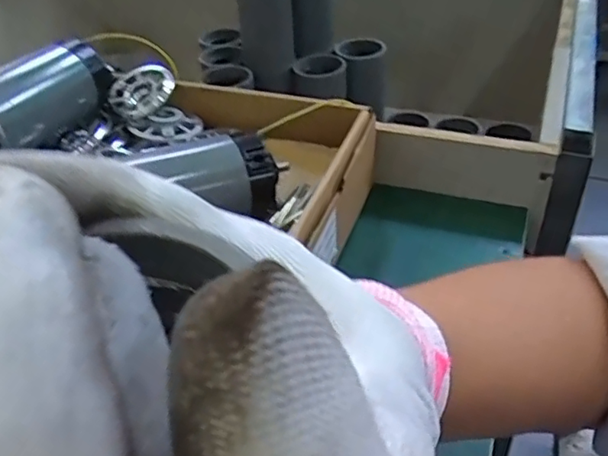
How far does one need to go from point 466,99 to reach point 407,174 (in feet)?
3.685

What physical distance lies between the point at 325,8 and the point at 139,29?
2.051 feet

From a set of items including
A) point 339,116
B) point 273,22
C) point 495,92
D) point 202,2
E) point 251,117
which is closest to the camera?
point 339,116

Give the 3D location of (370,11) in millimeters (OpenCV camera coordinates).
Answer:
(146, -478, 1305)

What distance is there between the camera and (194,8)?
47.77 inches

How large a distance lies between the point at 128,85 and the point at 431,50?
97.0cm

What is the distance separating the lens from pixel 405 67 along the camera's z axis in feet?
5.019

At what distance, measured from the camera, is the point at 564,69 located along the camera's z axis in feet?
2.341

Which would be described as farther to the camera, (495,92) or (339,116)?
(495,92)

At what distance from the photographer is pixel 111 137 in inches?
25.19

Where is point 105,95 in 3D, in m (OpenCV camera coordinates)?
(-0.218, -0.146, 0.646)

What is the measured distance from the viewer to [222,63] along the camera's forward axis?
36.05 inches

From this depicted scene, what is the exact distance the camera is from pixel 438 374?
172 millimetres

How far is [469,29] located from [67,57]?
100.3cm

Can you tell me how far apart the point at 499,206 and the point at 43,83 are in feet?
1.612

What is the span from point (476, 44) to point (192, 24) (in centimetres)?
66.5

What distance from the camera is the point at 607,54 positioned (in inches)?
95.67

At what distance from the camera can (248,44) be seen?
0.884m

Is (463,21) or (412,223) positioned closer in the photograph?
(412,223)

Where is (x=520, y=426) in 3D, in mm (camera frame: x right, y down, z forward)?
(94, 86, 256)

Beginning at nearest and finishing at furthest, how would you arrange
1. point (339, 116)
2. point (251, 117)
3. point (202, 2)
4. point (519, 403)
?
point (519, 403) < point (339, 116) < point (251, 117) < point (202, 2)

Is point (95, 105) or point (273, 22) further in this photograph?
point (273, 22)

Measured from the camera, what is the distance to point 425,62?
1.487 meters
